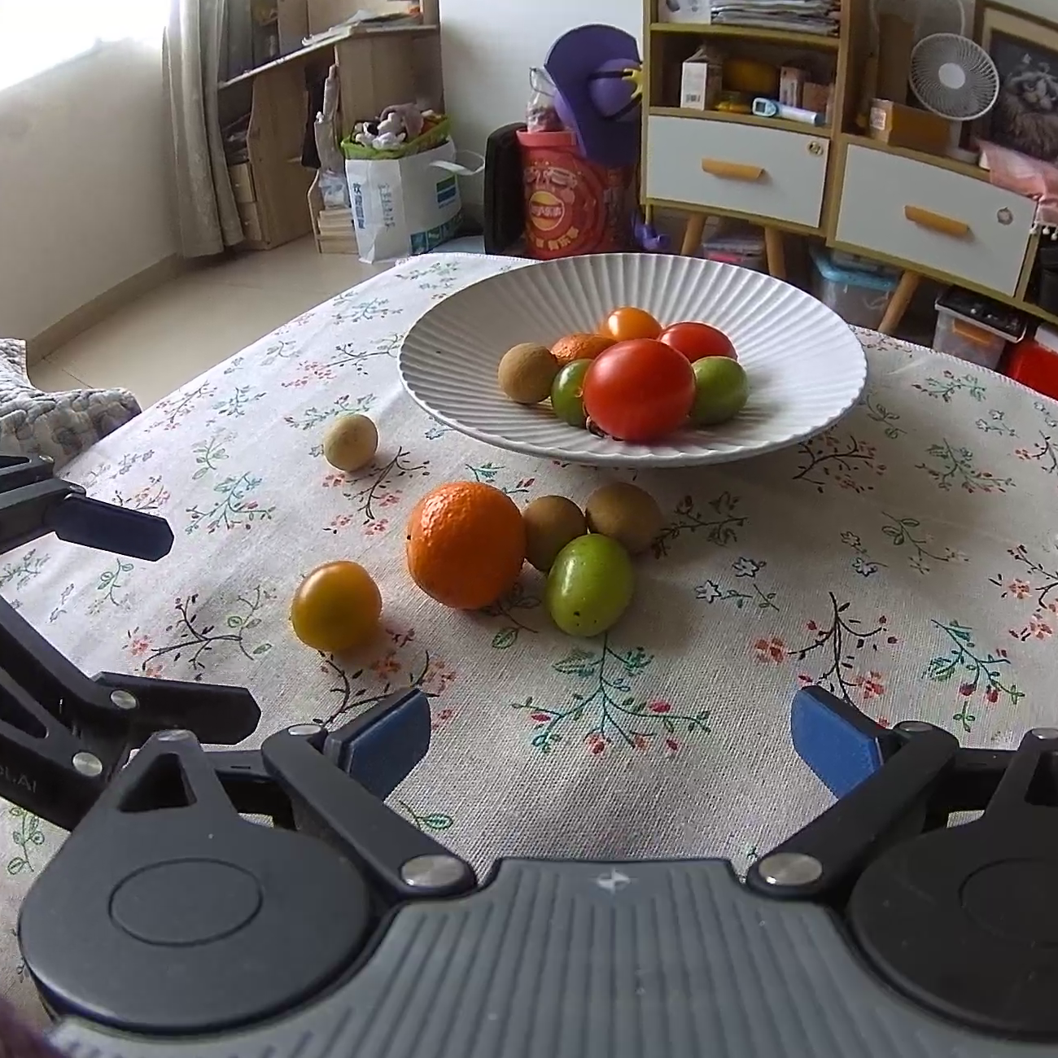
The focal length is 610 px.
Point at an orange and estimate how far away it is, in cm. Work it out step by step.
Location: (467, 556)
Edge pixels: (459, 610), (471, 482)
Span in the image = √((471 − 459)² + (610 − 482)²) = 129 px
Real span ≈ 4.0 cm
Distance from the camera = focal length × real span ÷ span in the image = 610 × 4.0 ÷ 129 = 18.9 cm
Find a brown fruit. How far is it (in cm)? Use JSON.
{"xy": [553, 531], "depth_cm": 20.1}
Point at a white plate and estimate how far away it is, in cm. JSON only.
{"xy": [803, 343], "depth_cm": 27.0}
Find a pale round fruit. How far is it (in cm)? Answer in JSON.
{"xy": [349, 442], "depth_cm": 24.4}
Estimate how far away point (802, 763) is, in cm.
16.0
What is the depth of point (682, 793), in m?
0.156
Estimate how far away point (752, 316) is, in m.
0.298
